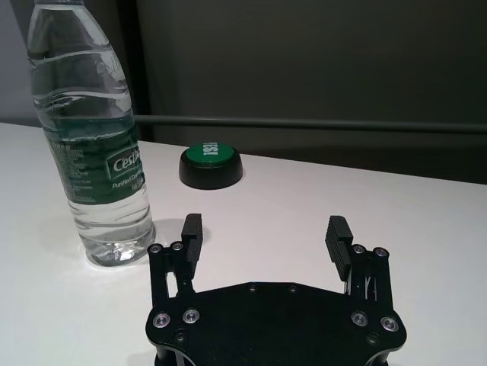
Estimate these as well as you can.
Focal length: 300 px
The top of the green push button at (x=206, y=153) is 1.7 inches above the table.
